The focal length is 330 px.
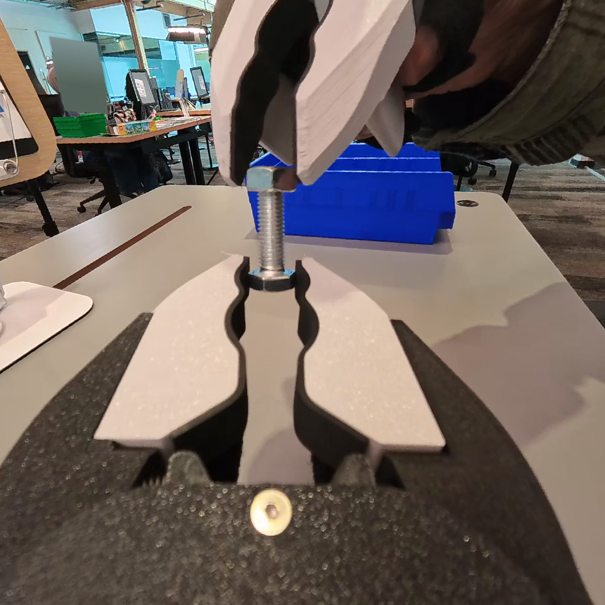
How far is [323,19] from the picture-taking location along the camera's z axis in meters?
0.10

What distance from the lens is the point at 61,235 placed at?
1.800ft

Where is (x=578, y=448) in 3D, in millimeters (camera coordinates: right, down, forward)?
(170, 90, 227)

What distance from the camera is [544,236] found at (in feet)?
7.25

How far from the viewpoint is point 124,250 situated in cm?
48.8

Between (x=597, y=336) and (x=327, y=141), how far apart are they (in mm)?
338

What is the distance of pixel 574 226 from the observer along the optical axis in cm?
232.1

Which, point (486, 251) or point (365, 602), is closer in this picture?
point (365, 602)

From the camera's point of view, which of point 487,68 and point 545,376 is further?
point 545,376

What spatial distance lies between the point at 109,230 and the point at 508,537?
65.9cm

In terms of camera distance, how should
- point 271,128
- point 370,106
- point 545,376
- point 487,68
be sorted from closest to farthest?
point 370,106 < point 271,128 < point 487,68 < point 545,376

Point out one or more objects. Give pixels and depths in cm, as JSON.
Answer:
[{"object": "bolt", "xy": [272, 228], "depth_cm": 11.6}, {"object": "nut", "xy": [271, 278], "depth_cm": 11.6}]

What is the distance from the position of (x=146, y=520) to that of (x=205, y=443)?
0.02 meters

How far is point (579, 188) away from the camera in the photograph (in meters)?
2.97

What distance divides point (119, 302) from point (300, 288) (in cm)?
32.6

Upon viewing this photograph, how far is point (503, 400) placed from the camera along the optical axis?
25.7cm

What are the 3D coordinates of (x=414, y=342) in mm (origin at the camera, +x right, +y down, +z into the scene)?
(29, 10, 91)

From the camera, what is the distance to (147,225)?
57.6 cm
